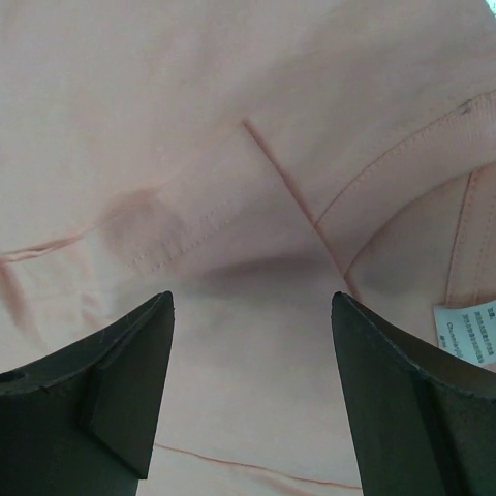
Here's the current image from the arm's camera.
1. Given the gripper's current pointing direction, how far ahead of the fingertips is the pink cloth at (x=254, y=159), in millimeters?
45 millimeters
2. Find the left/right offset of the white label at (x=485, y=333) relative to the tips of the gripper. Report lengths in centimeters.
9.0 centimeters to the right
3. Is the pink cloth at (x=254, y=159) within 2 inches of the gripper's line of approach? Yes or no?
Yes
